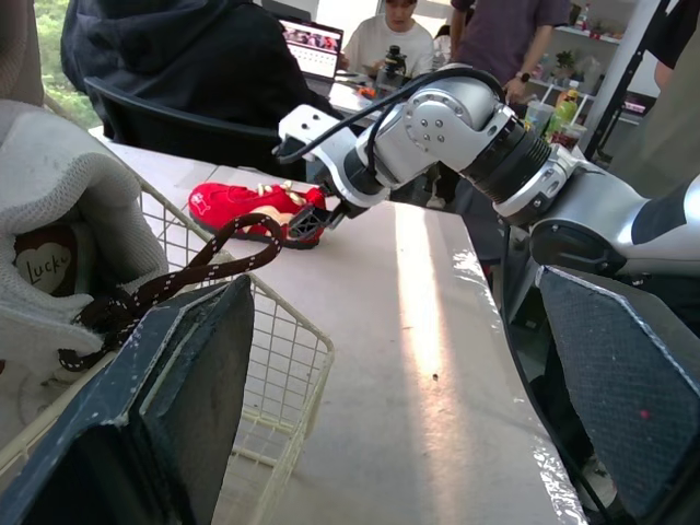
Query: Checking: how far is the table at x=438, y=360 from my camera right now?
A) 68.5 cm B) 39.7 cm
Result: B) 39.7 cm
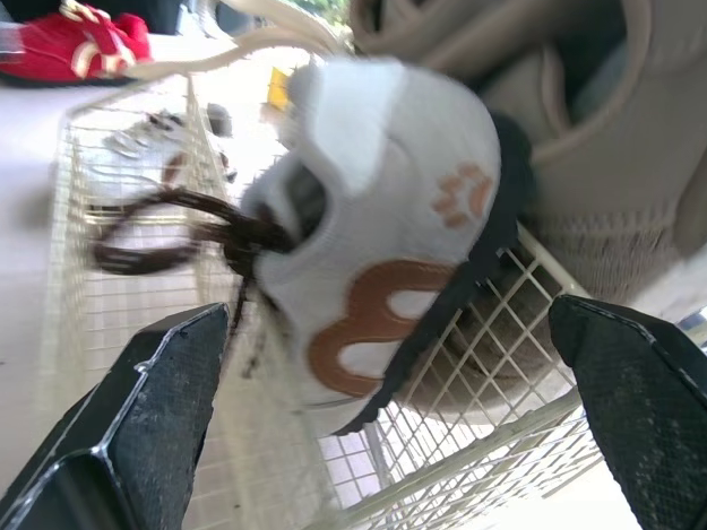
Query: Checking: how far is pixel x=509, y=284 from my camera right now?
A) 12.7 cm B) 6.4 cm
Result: A) 12.7 cm
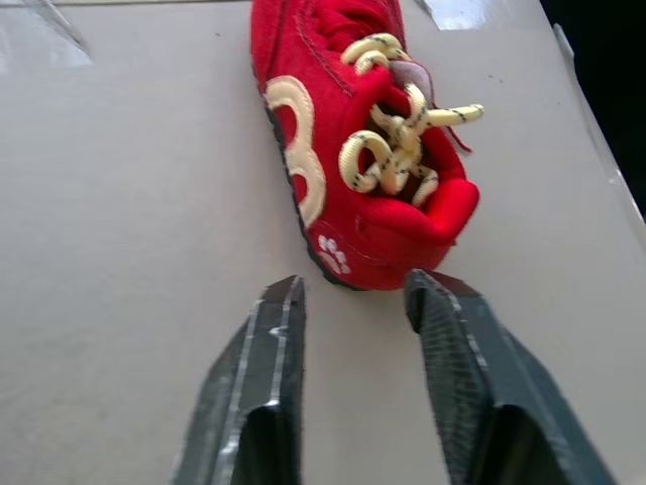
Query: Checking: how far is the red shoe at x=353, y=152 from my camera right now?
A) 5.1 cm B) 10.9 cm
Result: B) 10.9 cm
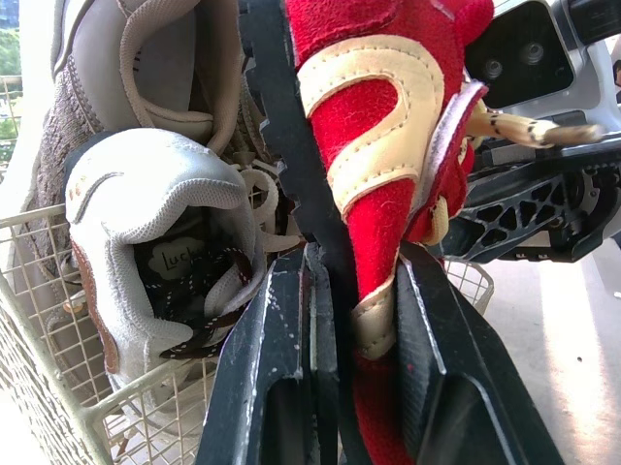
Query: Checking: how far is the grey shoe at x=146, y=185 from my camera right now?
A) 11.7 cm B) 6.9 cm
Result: A) 11.7 cm
